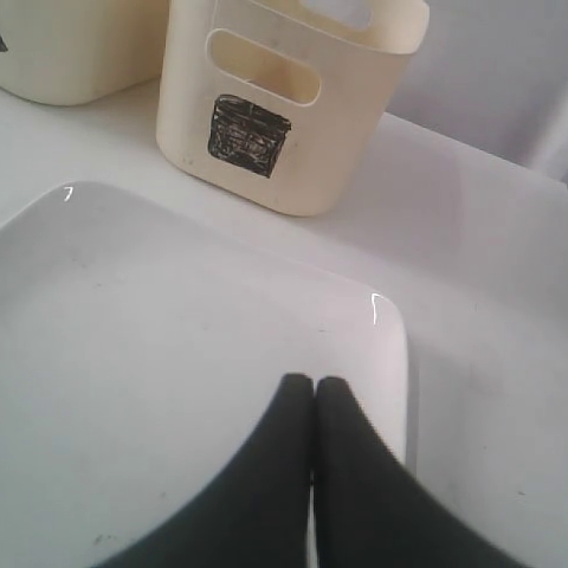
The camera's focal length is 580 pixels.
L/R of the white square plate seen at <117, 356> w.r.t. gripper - left
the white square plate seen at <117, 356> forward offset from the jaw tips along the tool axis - 17.6 centimeters
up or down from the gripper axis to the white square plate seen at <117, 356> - down
